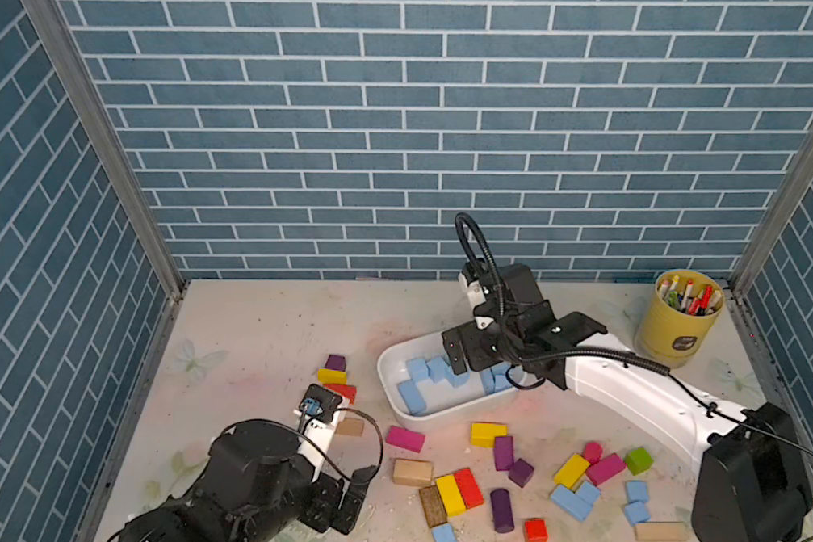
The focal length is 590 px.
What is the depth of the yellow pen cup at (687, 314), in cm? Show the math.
Physical size ~ 15.8 cm
Opposite edges: (687, 268), (687, 359)
Apparent size = 359 - 268 = 91 px
Depth = focal length * physical size / apparent size = 590 * 15.8 / 91 = 102.4 cm
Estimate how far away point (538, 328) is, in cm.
70.9
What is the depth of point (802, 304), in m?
1.079
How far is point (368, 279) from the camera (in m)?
1.249
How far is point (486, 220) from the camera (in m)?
1.142
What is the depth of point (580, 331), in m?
0.666
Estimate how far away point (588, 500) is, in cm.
92.8
